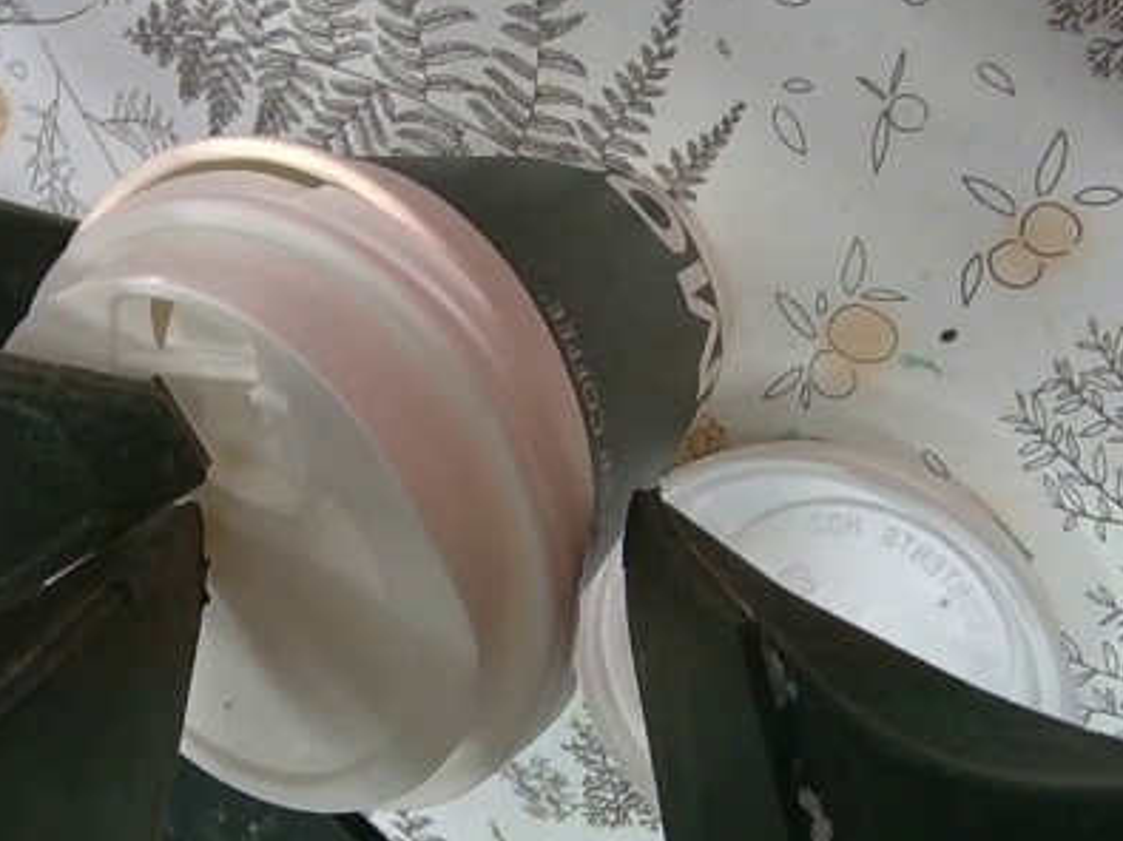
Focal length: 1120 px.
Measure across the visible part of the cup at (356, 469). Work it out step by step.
Real size ~ 8.7 cm
Edges: (332, 811), (379, 159)
Size in pixels = sqrt((379 - 332)**2 + (811 - 159)**2) = 654 px
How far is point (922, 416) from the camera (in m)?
0.211
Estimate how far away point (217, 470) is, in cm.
13.7
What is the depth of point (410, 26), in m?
0.244
